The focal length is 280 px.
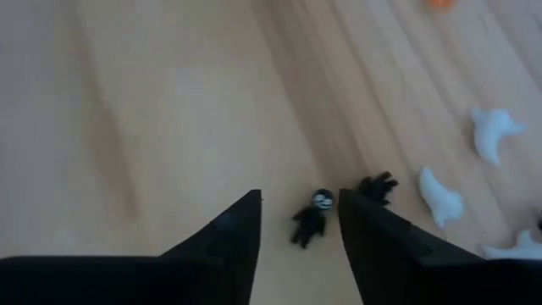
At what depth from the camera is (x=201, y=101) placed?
6.91 inches

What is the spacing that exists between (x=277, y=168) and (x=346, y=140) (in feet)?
0.149

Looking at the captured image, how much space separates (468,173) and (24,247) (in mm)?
268

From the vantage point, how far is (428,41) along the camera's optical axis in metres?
0.176

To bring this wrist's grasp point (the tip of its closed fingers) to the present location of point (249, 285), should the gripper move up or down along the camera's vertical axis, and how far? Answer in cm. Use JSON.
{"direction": "down", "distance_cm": 2.1}

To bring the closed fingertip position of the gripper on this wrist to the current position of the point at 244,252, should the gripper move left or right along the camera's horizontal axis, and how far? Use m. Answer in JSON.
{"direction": "left", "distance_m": 0.018}

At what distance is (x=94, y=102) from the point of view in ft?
0.586

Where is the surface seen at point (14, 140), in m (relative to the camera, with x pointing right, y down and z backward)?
(-0.168, -0.009, -0.176)

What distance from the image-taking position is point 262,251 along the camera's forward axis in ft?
0.516

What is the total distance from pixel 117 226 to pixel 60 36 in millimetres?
139

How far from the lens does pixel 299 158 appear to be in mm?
166

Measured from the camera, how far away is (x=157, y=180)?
167 millimetres

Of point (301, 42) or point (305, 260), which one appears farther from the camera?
point (301, 42)

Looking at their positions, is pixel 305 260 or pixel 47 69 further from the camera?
pixel 47 69

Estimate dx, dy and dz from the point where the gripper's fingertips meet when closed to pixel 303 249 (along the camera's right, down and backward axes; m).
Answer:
(0.006, 0.036, -0.047)

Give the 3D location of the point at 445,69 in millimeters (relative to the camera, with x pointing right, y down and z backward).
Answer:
(109, -53, -172)

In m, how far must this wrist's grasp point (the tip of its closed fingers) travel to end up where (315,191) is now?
0.053

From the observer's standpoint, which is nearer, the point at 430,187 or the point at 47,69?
the point at 430,187

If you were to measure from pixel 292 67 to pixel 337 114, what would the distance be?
4.2 cm

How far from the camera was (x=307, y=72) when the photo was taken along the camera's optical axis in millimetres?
176

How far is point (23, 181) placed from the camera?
171 mm

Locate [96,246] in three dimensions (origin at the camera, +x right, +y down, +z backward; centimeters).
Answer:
(-10.5, 5.5, -16.2)

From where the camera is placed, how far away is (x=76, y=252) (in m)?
0.162

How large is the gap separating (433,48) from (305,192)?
0.407 ft
